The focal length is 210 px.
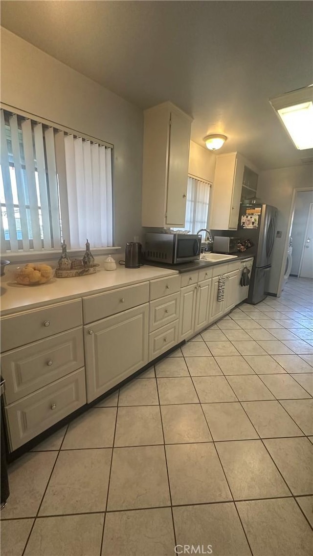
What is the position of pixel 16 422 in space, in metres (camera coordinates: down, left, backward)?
(0.76, 0.73, -1.12)

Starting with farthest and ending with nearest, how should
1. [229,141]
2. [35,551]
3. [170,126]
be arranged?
[229,141], [170,126], [35,551]

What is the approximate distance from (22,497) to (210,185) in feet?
12.8

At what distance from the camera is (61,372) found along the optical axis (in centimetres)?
127

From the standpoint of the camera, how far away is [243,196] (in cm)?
398

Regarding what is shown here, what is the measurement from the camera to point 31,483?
1.10 metres

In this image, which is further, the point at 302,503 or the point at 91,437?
the point at 91,437

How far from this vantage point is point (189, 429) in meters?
1.43

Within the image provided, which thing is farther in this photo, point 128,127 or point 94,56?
point 128,127

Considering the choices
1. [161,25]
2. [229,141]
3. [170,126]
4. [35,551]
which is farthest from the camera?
[229,141]

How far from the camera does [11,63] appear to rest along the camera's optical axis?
1.36m

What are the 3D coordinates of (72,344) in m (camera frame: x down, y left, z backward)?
(0.41, 0.51, -1.30)

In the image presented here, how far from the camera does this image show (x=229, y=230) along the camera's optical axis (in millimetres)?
3908

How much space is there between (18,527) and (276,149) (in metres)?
4.38

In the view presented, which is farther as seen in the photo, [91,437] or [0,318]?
[91,437]

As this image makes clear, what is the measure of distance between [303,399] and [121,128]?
9.52 ft

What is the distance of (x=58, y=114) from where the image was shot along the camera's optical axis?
1.60m

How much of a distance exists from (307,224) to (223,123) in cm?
486

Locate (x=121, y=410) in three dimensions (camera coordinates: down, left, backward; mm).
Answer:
(970, 256, -1563)

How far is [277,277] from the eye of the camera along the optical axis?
14.0ft

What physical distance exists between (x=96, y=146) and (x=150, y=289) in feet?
4.47

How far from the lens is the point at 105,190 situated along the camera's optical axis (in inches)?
79.8

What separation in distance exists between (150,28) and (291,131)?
183 cm
